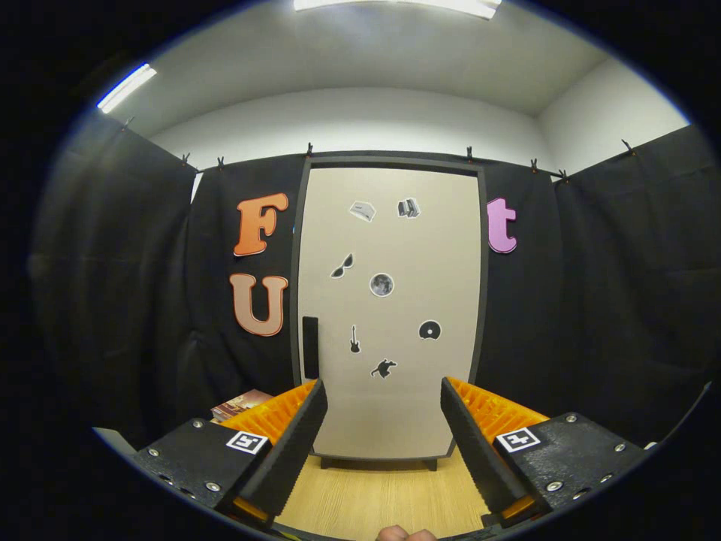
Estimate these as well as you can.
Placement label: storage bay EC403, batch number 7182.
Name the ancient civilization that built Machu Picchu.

The Inca civilization built Machu Picchu.

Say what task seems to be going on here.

Probably opening a door

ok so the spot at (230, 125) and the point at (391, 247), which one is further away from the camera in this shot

The spot at (230, 125)

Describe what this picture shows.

A fisheye view shows a two-jawed gripper in front of a pale, dark-framed door covered with stickers, with black curtains and large decorative letters around it.

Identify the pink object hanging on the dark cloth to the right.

It is a decorative lowercase letter t.

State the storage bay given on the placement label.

EC403

